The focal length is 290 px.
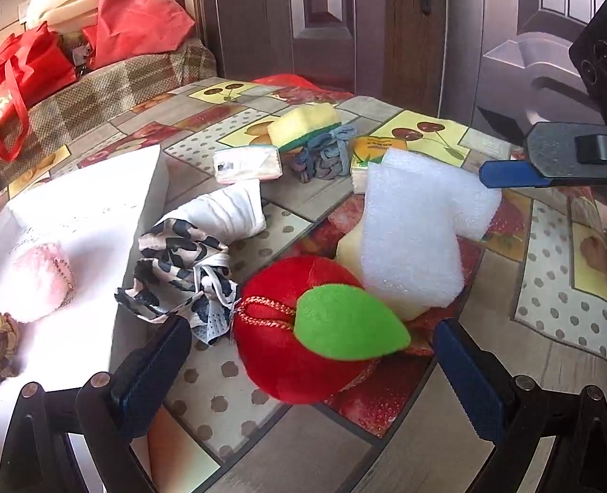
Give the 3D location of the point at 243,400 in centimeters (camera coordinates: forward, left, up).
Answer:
(13.0, 3.0, -7.7)

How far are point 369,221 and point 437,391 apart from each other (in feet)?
0.32

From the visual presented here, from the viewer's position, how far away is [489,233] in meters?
0.20

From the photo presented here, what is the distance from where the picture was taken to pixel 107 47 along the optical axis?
480mm

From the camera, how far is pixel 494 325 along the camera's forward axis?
5.72 inches

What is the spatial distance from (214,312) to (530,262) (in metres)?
0.22

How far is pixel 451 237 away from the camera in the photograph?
5.58 inches

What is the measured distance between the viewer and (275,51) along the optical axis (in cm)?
77.7

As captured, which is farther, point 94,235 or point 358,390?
point 94,235

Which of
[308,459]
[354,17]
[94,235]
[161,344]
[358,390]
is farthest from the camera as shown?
[354,17]

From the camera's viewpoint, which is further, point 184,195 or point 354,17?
point 354,17

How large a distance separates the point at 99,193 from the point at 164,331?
10.24 inches

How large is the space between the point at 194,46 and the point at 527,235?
81.8 centimetres

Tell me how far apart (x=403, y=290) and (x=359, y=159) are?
0.14 meters

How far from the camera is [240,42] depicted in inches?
27.83

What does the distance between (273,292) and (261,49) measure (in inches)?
36.20

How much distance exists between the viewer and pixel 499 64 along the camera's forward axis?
1.323ft

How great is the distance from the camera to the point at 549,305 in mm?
145

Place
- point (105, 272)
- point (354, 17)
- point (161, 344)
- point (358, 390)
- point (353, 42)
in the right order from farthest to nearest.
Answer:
point (353, 42), point (354, 17), point (105, 272), point (358, 390), point (161, 344)

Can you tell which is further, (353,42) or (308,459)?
(353,42)

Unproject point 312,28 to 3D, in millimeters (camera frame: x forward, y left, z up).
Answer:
(651, -19, 608)

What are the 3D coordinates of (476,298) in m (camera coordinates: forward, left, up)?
(0.162, -0.110, -0.034)

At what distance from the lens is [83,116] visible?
515 mm
